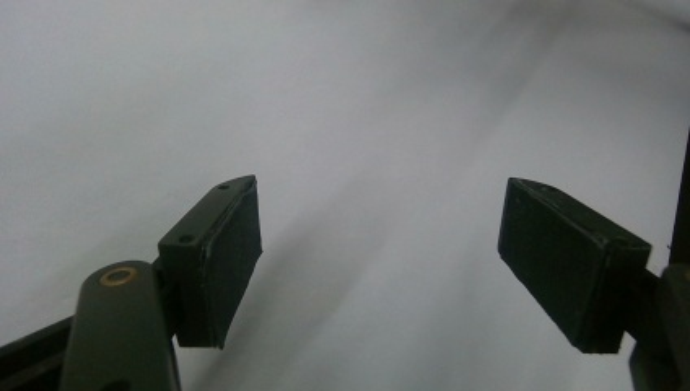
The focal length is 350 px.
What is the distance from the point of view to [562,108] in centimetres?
21.1

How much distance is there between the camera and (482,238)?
0.161 m

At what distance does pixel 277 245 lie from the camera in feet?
0.450

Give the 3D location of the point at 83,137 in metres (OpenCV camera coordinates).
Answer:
(-0.101, -0.022, 0.135)

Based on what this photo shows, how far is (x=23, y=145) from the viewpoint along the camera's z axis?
128mm

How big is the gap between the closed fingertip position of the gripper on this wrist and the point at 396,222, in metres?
0.043

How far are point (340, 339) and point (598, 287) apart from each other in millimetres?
90

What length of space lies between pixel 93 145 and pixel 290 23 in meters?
0.110

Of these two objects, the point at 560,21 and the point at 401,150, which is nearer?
the point at 401,150

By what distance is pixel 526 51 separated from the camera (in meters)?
0.224

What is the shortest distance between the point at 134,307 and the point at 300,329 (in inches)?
3.07

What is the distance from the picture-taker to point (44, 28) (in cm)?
14.9

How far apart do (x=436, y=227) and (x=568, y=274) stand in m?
0.092

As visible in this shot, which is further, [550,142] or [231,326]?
[550,142]

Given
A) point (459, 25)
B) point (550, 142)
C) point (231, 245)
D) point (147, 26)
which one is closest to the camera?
point (231, 245)

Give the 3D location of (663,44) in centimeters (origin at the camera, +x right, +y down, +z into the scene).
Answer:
(23.9, -11.4, 26.4)

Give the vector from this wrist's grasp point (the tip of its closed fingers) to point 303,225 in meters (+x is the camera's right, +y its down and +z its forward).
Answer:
(-0.026, 0.005, 0.029)

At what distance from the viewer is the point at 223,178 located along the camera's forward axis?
143 mm

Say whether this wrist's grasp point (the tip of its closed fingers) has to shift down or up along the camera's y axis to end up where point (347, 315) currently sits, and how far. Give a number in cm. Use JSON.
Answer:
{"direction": "down", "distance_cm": 3.8}

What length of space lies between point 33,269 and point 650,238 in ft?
0.896

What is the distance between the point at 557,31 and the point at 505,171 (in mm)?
134

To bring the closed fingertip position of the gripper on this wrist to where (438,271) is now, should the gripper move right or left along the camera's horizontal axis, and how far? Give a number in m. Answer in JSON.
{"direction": "right", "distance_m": 0.030}

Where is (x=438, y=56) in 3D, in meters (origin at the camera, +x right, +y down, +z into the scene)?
(0.054, -0.080, 0.202)

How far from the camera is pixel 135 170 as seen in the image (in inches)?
5.31

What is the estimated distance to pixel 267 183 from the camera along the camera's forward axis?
0.480ft

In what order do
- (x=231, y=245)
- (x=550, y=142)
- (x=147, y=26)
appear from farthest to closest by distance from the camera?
(x=550, y=142) → (x=147, y=26) → (x=231, y=245)
